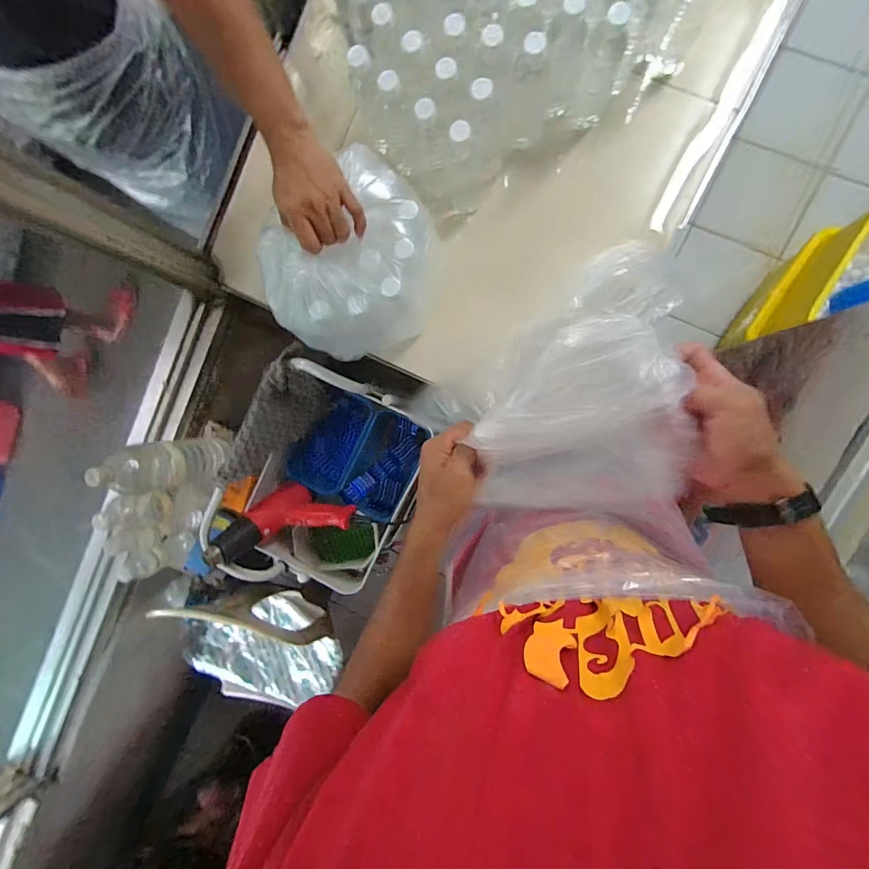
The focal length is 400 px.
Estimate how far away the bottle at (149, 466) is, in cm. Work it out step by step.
Edge pixels: (84, 474), (228, 458)
Actual span ≈ 27.6 cm
Span in the image = √((228 - 84)² + (474 - 458)²) = 145 px
Depth = focal length · actual span / span in the image = 400 · 27.6 / 145 = 76.1 cm
